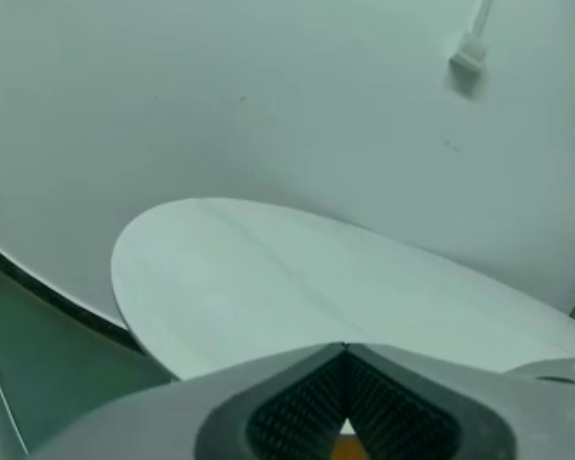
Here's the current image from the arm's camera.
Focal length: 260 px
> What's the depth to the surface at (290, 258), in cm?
Roughly 39.0 cm.
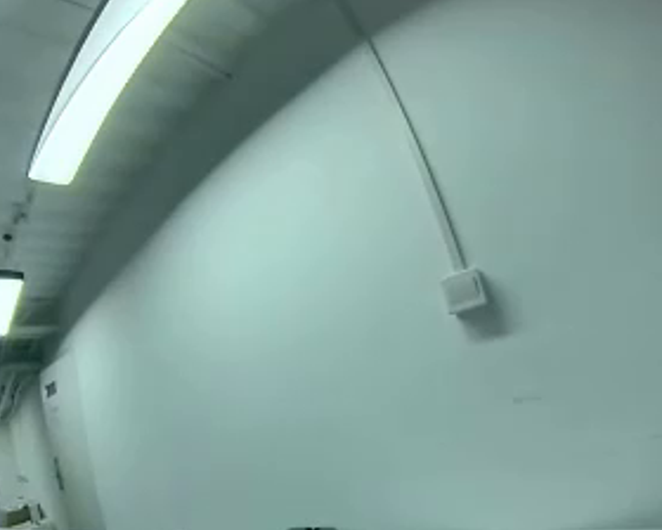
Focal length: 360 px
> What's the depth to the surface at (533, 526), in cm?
Roughly 59.3 cm.
